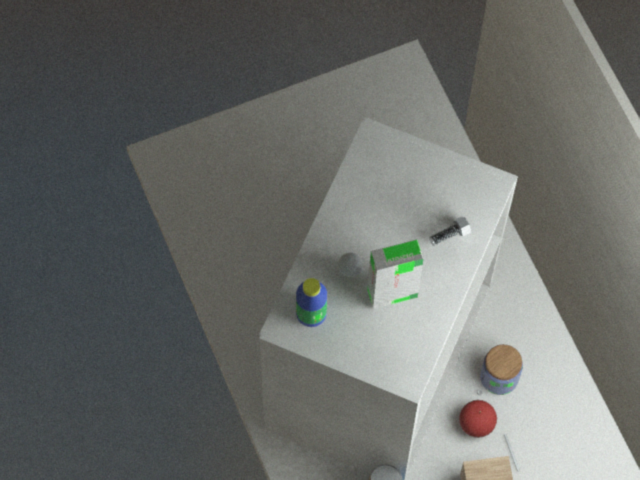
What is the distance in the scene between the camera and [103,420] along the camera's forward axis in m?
4.714

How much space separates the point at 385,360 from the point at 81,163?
6.518ft

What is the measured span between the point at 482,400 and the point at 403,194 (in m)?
0.549

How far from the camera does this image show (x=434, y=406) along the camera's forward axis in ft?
12.231

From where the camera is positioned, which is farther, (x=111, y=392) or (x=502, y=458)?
(x=111, y=392)

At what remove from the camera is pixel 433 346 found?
324.7cm

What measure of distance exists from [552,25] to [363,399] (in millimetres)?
939

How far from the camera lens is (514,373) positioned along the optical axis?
3669 mm

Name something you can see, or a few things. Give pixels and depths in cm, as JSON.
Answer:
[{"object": "jar", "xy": [501, 369], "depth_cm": 367.3}, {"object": "bolt", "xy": [451, 231], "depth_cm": 331.4}]

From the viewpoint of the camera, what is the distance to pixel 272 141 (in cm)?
398.9

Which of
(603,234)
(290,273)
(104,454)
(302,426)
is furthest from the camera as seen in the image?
(104,454)

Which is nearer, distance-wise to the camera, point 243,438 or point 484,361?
point 484,361

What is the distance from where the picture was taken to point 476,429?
3663 millimetres

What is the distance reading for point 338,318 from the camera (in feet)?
10.721

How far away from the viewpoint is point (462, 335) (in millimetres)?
3792

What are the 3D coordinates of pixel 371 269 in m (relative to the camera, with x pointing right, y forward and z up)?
(0.090, 3.176, -0.051)

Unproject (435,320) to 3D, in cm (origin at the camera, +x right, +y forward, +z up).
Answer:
(20.7, 326.8, -14.4)

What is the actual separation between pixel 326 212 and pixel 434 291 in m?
0.250
